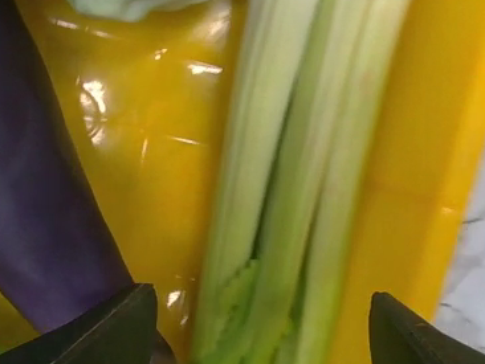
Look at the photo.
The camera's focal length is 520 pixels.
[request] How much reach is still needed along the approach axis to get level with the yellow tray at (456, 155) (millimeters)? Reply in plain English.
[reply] 36 mm more.
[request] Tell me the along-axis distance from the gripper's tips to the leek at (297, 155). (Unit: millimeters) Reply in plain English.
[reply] It's 54 mm.
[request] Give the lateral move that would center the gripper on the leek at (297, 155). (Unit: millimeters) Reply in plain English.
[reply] Approximately 12 mm to the right.
